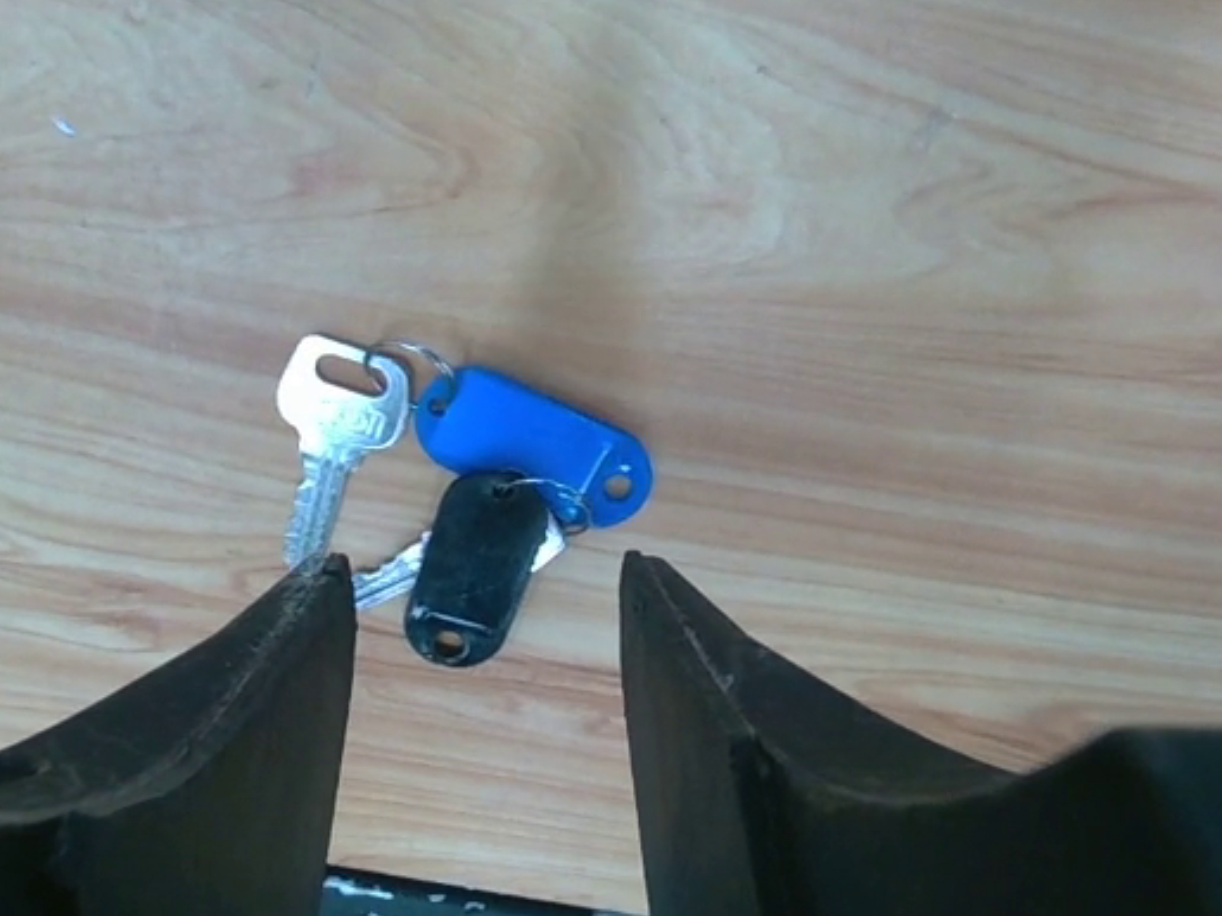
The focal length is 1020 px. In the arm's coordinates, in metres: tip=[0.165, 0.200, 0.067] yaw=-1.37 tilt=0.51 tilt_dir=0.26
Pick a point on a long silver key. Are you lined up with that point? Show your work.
Long silver key: pixel (347, 423)
Where the gripper would land: (469, 449)
Error right in the image ≈ -0.024 m
Error up in the image ≈ 0.005 m
Image right, in the arm's axes = (cos(yaw), sin(yaw)) = (cos(-1.37), sin(-1.37)) = (0.199, -0.980)
Image up, in the arm's axes = (-sin(yaw), cos(yaw)) = (0.980, 0.199)
Move = error right × image right + error up × image up = -0.024 × (0.199, -0.980) + 0.005 × (0.980, 0.199) = (0.000, 0.025) m
Goal = tip + move = (0.165, 0.200) + (0.000, 0.025) = (0.165, 0.225) m
Distance to move = √(0.000² + 0.025²) = 0.025 m
Lined up (within 0.02 m)? 0.025 ≥ 0.02, so no
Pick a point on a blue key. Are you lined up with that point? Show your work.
Blue key: pixel (501, 430)
Where the gripper would land: (469, 449)
Error right in the image ≈ 0.006 m
Error up in the image ≈ 0.004 m
Image right, in the arm's axes = (cos(yaw), sin(yaw)) = (cos(-1.37), sin(-1.37)) = (0.199, -0.980)
Image up, in the arm's axes = (-sin(yaw), cos(yaw)) = (0.980, 0.199)
Move = error right × image right + error up × image up = 0.006 × (0.199, -0.980) + 0.004 × (0.980, 0.199) = (0.005, -0.005) m
Goal = tip + move = (0.165, 0.200) + (0.005, -0.005) = (0.170, 0.195) m
Distance to move = √(0.005² + (-0.005)²) = 0.007 m
Lined up (within 0.02 m)? 0.007 < 0.02, so yes
